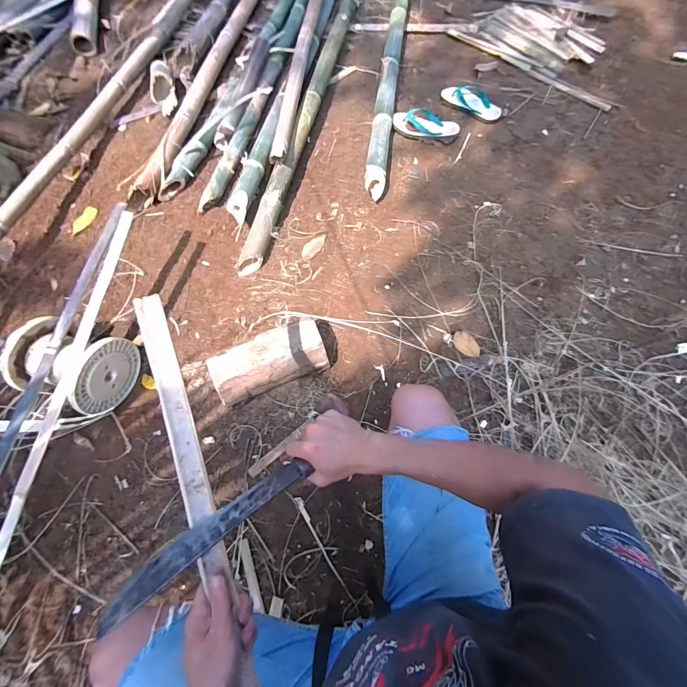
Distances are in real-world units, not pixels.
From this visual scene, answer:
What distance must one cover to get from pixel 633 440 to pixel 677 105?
142.1 cm

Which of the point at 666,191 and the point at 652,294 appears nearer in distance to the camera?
the point at 652,294

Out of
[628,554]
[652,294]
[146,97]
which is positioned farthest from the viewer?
[146,97]

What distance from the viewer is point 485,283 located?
1.041 m

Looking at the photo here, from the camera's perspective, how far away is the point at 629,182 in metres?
1.210

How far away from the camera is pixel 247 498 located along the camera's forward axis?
45.7 centimetres

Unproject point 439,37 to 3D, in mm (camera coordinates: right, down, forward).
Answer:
(418, -1332, 1527)

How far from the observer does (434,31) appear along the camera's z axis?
1538mm

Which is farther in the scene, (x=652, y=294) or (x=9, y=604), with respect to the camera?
(x=652, y=294)

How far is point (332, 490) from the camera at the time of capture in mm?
850

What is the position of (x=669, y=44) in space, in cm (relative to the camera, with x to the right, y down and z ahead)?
(138.3, -126.7, 149.0)

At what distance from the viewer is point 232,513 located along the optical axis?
1.461ft

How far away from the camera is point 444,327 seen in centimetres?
99.8

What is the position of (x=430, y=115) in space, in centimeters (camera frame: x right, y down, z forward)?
(32.7, -85.9, 132.2)

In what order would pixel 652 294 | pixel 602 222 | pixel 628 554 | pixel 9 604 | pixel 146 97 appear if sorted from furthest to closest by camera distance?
pixel 146 97 > pixel 602 222 > pixel 652 294 > pixel 9 604 > pixel 628 554

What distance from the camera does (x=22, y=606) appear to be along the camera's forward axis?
0.759m

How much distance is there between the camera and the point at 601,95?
137.7 centimetres

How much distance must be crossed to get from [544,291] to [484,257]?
0.199 metres

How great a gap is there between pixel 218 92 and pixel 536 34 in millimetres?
1344

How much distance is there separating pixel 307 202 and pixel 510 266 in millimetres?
689

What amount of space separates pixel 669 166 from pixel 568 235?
0.533 meters

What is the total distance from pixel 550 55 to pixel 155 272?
1749 mm

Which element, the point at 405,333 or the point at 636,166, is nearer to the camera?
the point at 405,333
